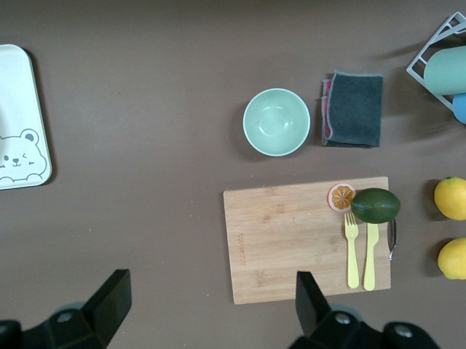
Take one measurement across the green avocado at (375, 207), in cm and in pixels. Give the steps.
Real size ≈ 6.5 cm
Opposite edges: (375, 187), (375, 223)
Size in pixels = 223 - 187 = 36 px
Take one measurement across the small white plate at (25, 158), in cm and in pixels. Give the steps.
Real size ≈ 25.4 cm
Opposite edges: (25, 52), (25, 186)
Size in pixels = 186 - 52 = 134 px
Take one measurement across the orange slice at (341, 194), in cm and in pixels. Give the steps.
Real size ≈ 5.7 cm
Opposite edges: (336, 211), (345, 183)
Size in pixels = √((345 - 336)² + (211 - 183)²) = 29 px
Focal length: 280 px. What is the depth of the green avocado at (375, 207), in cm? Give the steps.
Distance from the camera = focal length × real size / size in pixels = 280 × 6.5 / 36 = 50.6 cm
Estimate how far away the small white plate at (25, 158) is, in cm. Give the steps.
Distance from the camera = focal length × real size / size in pixels = 280 × 25.4 / 134 = 53.1 cm
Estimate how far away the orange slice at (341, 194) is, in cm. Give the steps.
Distance from the camera = focal length × real size / size in pixels = 280 × 5.7 / 29 = 55.0 cm
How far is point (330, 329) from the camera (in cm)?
9.8
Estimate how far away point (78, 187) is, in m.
0.56
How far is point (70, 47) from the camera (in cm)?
53.1
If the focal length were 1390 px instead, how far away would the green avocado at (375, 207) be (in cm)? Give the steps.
Distance from the camera = focal length × real size / size in pixels = 1390 × 6.5 / 36 = 251.0 cm
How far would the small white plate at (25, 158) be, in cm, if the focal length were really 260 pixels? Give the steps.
Distance from the camera = focal length × real size / size in pixels = 260 × 25.4 / 134 = 49.3 cm
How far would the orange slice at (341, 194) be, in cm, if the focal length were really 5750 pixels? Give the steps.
Distance from the camera = focal length × real size / size in pixels = 5750 × 5.7 / 29 = 1130.2 cm
